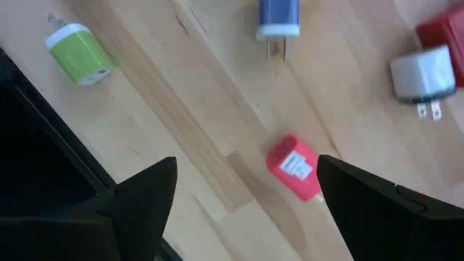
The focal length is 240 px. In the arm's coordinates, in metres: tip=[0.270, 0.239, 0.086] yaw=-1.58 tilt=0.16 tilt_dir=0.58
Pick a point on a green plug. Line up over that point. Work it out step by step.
Green plug: at (80, 53)
Going straight down, the gripper lands at: (253, 126)
Gap right in the picture: about -0.123 m
Gap up in the picture: about 0.057 m
Picture right, in the arm's axes = (cos(yaw), sin(yaw)) = (cos(-1.58), sin(-1.58)) = (-0.009, -1.000)
Picture up, in the arm's axes = (-sin(yaw), cos(yaw)) = (1.000, -0.009)
Move = gap right * picture right + gap up * picture up = -0.123 * (-0.009, -1.000) + 0.057 * (1.000, -0.009) = (0.058, 0.122) m
Target = tip + move = (0.270, 0.239) + (0.058, 0.122) = (0.328, 0.361) m
Distance to move = sqrt(0.058^2 + 0.122^2) = 0.135 m
Already lined up (within 0.02 m)? 0.135 >= 0.02, so no
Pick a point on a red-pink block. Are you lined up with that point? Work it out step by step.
Red-pink block: at (294, 167)
Going straight down, the gripper lands at: (253, 126)
Gap right in the picture: about 0.030 m
Gap up in the picture: about -0.023 m
Picture right, in the arm's axes = (cos(yaw), sin(yaw)) = (cos(-1.58), sin(-1.58)) = (-0.009, -1.000)
Picture up, in the arm's axes = (-sin(yaw), cos(yaw)) = (1.000, -0.009)
Move = gap right * picture right + gap up * picture up = 0.030 * (-0.009, -1.000) + (-0.023) * (1.000, -0.009) = (-0.023, -0.030) m
Target = tip + move = (0.270, 0.239) + (-0.023, -0.030) = (0.247, 0.209) m
Distance to move = sqrt((-0.023)^2 + (-0.030)^2) = 0.038 m
Lined up (within 0.02 m)? 0.038 >= 0.02, so no
